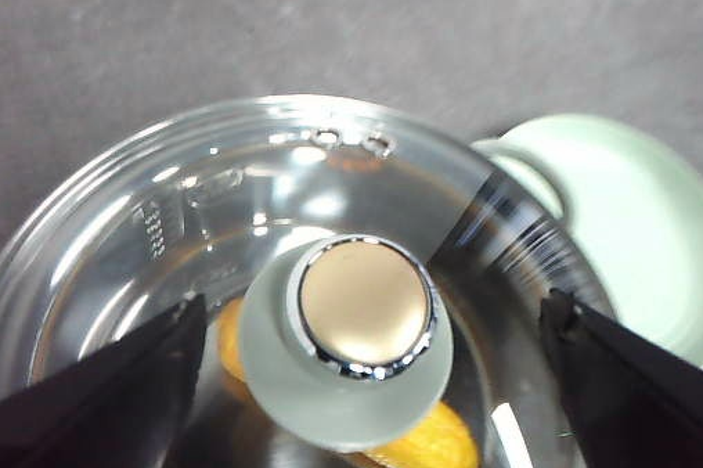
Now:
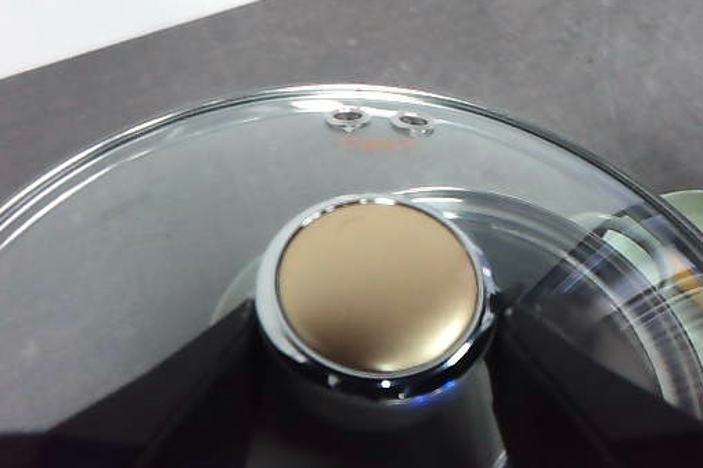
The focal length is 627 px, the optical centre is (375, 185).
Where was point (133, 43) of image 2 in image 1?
out of view
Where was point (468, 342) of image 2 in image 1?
moved
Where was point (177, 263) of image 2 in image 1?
out of view
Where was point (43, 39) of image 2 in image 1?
out of view
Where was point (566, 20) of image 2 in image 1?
out of view
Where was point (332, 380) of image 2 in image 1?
moved
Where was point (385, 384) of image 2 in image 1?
moved
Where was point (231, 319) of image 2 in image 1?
on the gripper
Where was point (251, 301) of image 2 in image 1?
moved
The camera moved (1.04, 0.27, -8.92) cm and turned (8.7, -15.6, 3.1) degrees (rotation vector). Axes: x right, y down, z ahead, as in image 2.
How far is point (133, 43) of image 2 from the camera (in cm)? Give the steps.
Same point in image 1: out of view, so can't triangulate
Depth by eye ≈ 72.9 cm
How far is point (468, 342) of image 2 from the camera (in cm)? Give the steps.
Same point in image 1: it moved, so can't triangulate
Depth by eye ≈ 10.5 cm
